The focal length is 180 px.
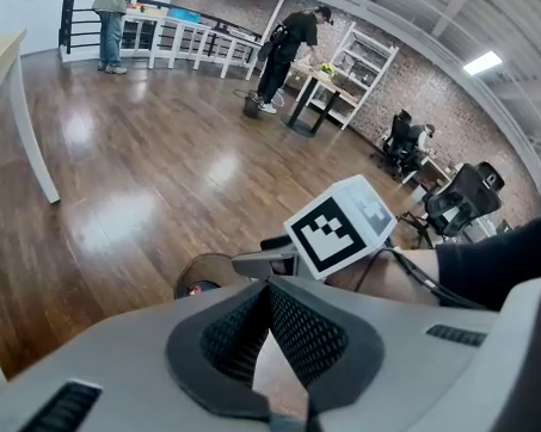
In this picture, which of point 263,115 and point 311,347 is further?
point 263,115

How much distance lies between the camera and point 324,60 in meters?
3.049

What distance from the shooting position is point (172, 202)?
88.6cm

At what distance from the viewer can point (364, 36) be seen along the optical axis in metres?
2.140

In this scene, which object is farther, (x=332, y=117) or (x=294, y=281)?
(x=332, y=117)

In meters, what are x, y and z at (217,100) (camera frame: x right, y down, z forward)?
(-0.634, -1.369, 1.826)

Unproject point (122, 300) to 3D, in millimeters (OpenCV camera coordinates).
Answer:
(-559, 344, 554)

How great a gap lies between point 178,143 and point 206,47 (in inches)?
136.32

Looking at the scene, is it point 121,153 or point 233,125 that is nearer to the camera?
point 121,153

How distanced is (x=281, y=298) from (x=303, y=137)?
233.9 centimetres

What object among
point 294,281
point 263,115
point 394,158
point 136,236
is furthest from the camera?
point 394,158

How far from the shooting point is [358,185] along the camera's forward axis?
0.164 meters

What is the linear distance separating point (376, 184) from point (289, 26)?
7.447ft

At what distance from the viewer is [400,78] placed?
259.4 cm

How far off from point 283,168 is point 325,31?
4.007 meters

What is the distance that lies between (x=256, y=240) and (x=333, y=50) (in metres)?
4.446

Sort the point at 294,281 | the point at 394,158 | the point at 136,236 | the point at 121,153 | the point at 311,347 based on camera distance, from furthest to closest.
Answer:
the point at 394,158 > the point at 121,153 > the point at 136,236 > the point at 294,281 > the point at 311,347

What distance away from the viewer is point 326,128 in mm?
2888

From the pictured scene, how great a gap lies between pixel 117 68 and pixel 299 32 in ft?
7.378

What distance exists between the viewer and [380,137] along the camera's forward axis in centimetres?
343.5

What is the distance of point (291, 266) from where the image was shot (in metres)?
0.201

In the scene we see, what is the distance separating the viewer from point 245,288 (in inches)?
3.90

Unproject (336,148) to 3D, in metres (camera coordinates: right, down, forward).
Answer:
(0.976, -0.973, 2.432)
